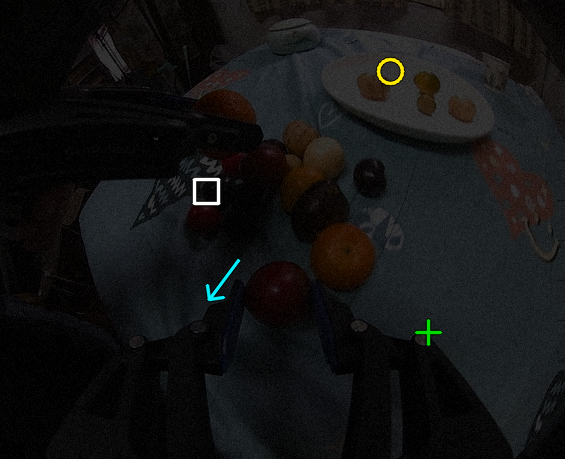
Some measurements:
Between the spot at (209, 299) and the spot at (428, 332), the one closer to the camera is the spot at (428, 332).
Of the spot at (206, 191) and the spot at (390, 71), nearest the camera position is the spot at (206, 191).
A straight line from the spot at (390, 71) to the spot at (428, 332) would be 38.1 cm long.
